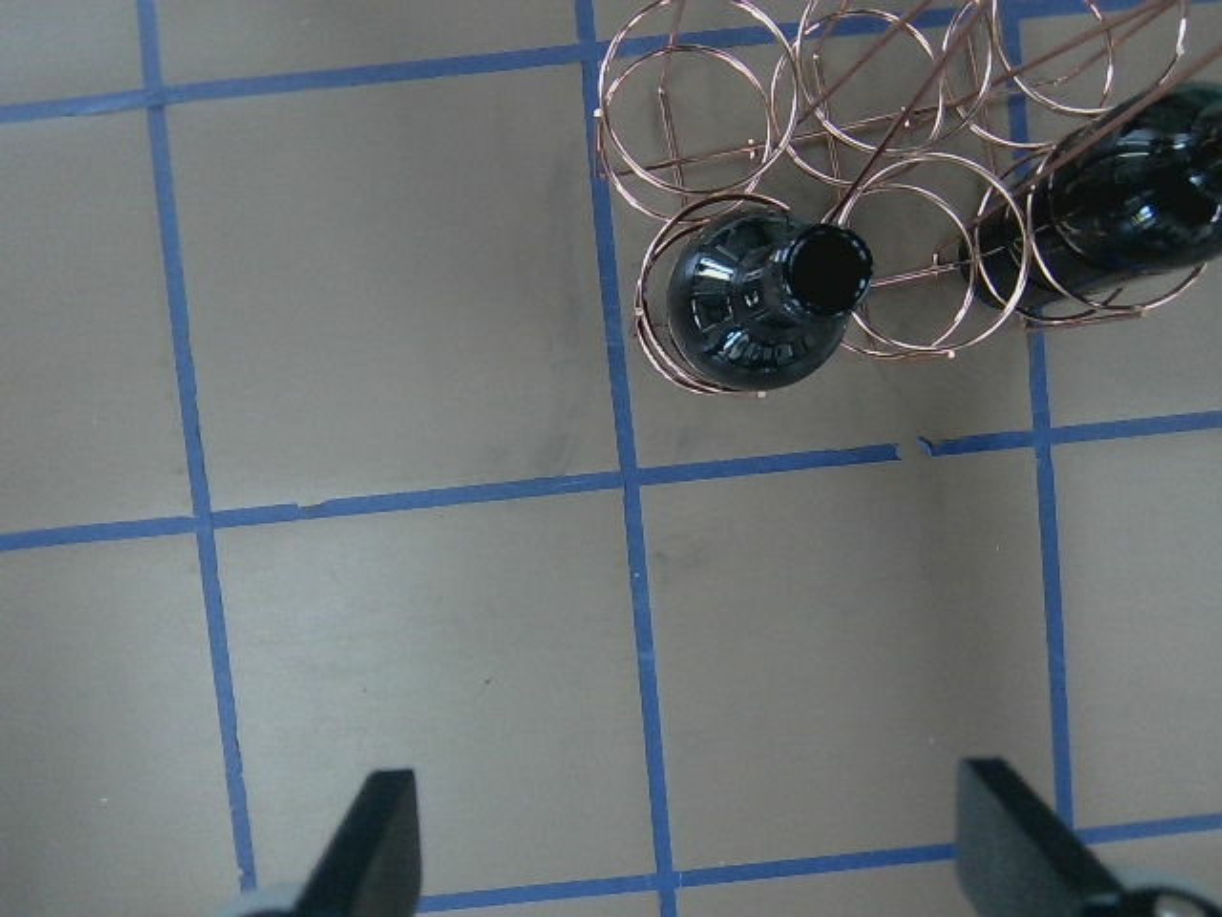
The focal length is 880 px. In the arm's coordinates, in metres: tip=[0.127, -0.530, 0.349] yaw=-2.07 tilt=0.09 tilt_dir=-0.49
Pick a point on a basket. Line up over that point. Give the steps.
Basket: at (736, 115)
Spot straight below the gripper: (639, 558)
Error right in the picture: about 0.058 m
Error up in the picture: about 0.249 m
Picture right, in the arm's axes = (cos(yaw), sin(yaw)) = (cos(-2.07), sin(-2.07)) = (-0.479, -0.878)
Picture up, in the arm's axes = (-sin(yaw), cos(yaw)) = (0.878, -0.479)
Move = error right * picture right + error up * picture up = 0.058 * (-0.479, -0.878) + 0.249 * (0.878, -0.479) = (0.191, -0.170) m
New position = tip + move = (0.127, -0.530) + (0.191, -0.170) = (0.318, -0.700) m
Distance to move = sqrt(0.191^2 + (-0.170)^2) = 0.256 m
Lined up before moving (within 0.02 m)? 0.256 >= 0.02, so no
